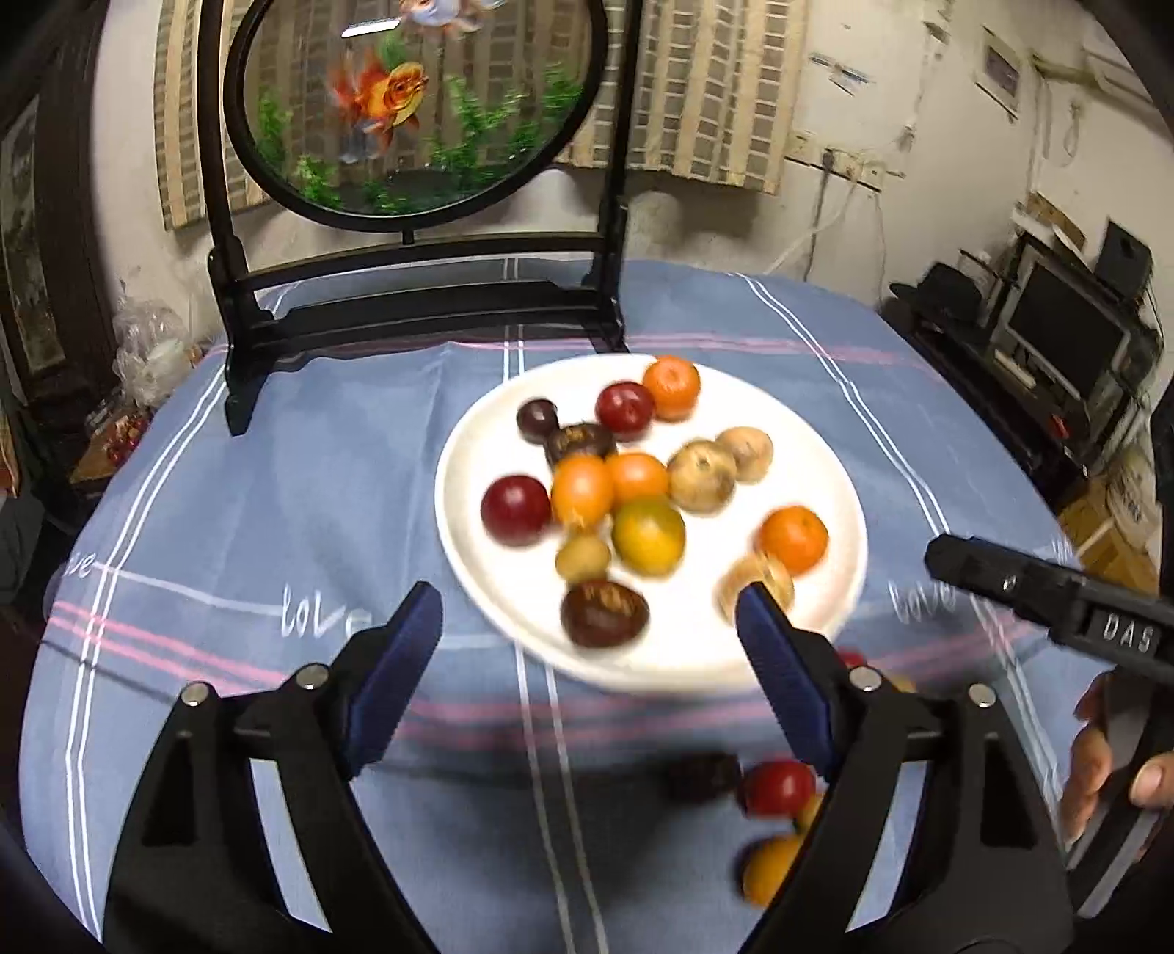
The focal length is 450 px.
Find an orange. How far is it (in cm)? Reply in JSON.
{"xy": [671, 386], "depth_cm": 30.7}
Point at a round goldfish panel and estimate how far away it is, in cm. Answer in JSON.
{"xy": [411, 102], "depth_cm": 23.1}
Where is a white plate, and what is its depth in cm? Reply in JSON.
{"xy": [844, 500], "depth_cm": 25.2}
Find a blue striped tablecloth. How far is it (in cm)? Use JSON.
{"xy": [257, 477], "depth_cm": 26.0}
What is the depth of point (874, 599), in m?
0.229
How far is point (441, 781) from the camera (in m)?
0.151
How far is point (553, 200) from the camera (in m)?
0.865
